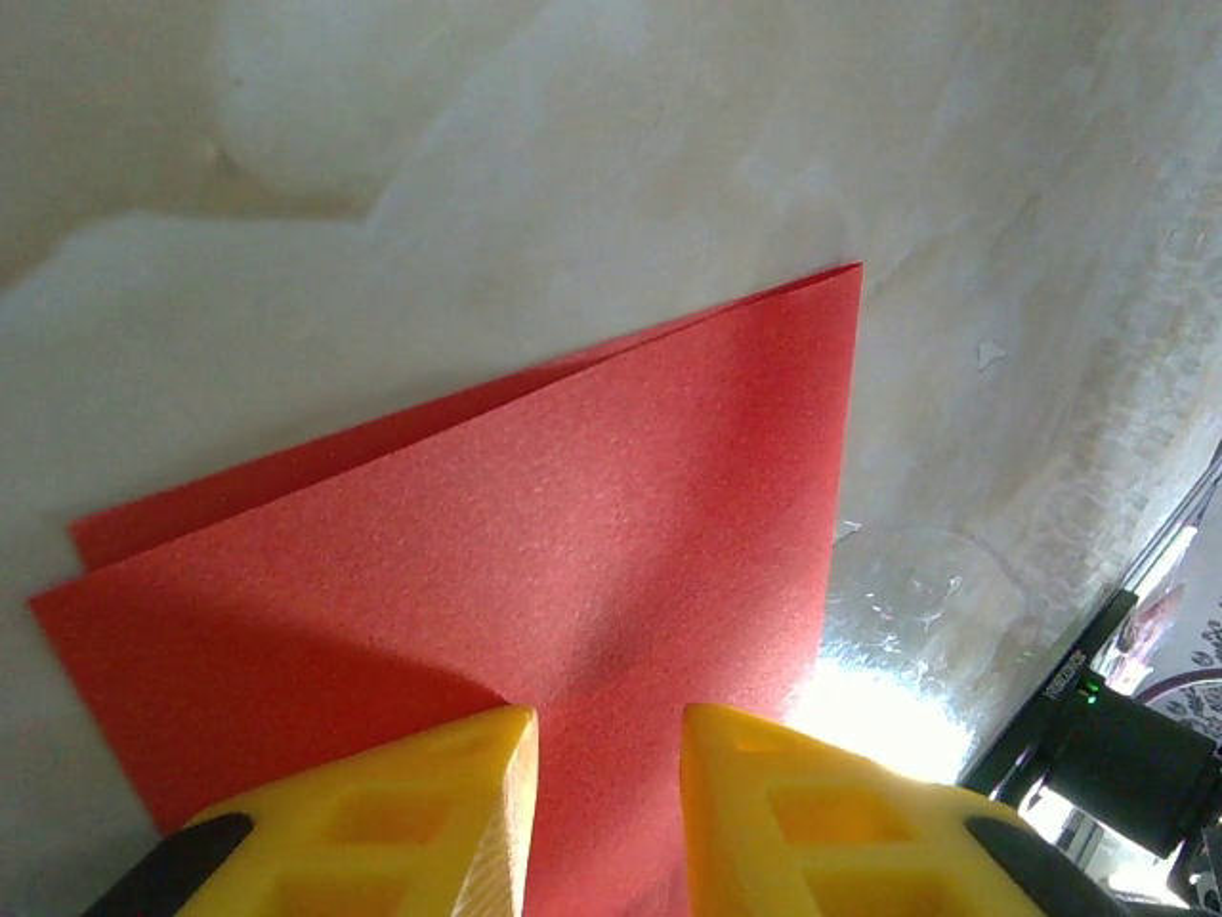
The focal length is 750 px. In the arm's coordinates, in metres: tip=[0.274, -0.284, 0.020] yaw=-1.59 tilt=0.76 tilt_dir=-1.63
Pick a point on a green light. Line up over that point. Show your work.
Green light: pixel (1093, 698)
Spot straight below the gripper: (570, 710)
Gap right in the image ≈ 0.322 m
Gap up in the image ≈ -0.200 m
Image right, in the arm's axes = (cos(yaw), sin(yaw)) = (cos(-1.59), sin(-1.59)) = (-0.019, -1.000)
Image up, in the arm's axes = (-sin(yaw), cos(yaw)) = (1.000, -0.019)
Move = gap right × image right + gap up × image up = 0.322 × (-0.019, -1.000) + (-0.200) × (1.000, -0.019) = (-0.206, -0.318) m
Target = tip + move = (0.274, -0.284) + (-0.206, -0.318) = (0.068, -0.602) m
Distance to move = √((-0.206)² + (-0.318)²) = 0.379 m
Already lined up (within 0.02 m)? 0.379 ≥ 0.02, so no
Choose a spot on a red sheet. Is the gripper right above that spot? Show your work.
Red sheet: pixel (575, 518)
Spot straight below the gripper: (570, 710)
Gap right in the image ≈ 0.000 m
Gap up in the image ≈ 0.029 m
Image right, in the arm's axes = (cos(yaw), sin(yaw)) = (cos(-1.59), sin(-1.59)) = (-0.019, -1.000)
Image up, in the arm's axes = (-sin(yaw), cos(yaw)) = (1.000, -0.019)
Move = gap right × image right + gap up × image up = 0.000 × (-0.019, -1.000) + 0.029 × (1.000, -0.019) = (0.029, -0.001) m
Target = tip + move = (0.274, -0.284) + (0.029, -0.001) = (0.303, -0.285) m
Distance to move = √(0.029² + (-0.001)²) = 0.029 m
Lined up (within 0.02 m)? 0.029 ≥ 0.02, so no
